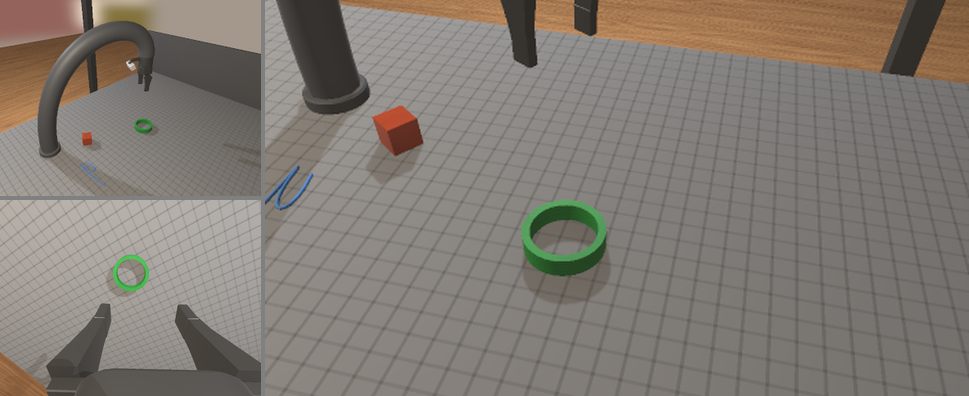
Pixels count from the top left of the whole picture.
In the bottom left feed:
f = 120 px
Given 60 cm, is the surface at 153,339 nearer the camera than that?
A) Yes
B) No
A
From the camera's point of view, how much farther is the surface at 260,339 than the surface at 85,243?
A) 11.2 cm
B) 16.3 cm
A
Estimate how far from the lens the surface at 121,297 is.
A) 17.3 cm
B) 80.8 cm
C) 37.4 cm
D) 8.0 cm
C
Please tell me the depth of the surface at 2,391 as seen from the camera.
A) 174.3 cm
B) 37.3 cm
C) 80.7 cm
A
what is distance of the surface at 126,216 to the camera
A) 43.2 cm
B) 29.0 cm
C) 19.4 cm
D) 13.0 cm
B
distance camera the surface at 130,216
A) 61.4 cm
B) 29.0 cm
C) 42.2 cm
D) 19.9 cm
B
